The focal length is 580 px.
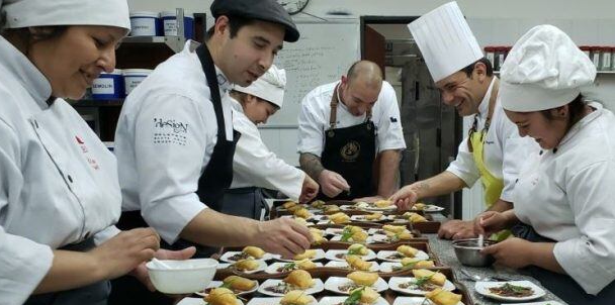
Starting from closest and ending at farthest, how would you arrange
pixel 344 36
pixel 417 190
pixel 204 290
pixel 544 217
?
pixel 204 290
pixel 544 217
pixel 417 190
pixel 344 36

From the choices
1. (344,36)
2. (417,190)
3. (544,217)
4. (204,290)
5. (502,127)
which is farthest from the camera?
(344,36)

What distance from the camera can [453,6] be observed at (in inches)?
110

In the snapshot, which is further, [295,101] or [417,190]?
[295,101]

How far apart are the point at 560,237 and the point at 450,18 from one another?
1.30 meters

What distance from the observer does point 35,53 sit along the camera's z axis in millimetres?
1234

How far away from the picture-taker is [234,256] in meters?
2.01

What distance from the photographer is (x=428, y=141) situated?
678 centimetres

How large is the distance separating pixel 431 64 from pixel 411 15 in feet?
9.99

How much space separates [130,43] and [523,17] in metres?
3.69

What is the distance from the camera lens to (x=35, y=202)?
1.13m

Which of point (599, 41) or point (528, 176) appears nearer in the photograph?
point (528, 176)

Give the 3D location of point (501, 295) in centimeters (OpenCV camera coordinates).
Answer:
(53, 39, 158)

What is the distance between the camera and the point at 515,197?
6.60 feet

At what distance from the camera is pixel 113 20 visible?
1.26 meters

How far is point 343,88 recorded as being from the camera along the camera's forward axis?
3731mm

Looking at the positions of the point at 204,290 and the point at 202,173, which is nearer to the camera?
the point at 204,290

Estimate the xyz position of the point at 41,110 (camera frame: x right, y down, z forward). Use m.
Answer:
(-0.56, -0.09, 1.26)

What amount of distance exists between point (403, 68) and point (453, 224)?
4907 mm

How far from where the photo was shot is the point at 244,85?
79.1 inches

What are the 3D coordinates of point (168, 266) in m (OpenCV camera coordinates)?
(-0.34, 0.28, 1.44)

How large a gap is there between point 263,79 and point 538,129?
4.98 feet

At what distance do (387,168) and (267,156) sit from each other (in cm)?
115
